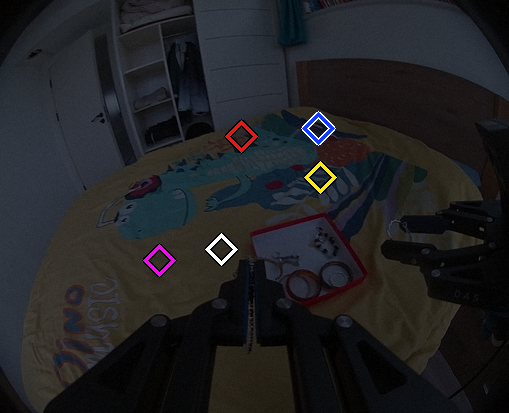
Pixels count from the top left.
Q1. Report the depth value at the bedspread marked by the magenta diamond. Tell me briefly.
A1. I'd say 46.9cm.

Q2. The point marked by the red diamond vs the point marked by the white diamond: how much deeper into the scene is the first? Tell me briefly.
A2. 62.1cm behind.

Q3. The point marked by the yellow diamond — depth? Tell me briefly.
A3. It's roughly 65.8cm from the lens.

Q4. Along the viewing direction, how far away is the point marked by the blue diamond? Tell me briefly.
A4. Roughly 89.2cm.

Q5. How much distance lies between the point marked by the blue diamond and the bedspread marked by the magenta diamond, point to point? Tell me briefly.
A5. Around 91.5cm, point to point.

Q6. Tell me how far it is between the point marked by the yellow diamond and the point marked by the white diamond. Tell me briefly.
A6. About 42.7cm.

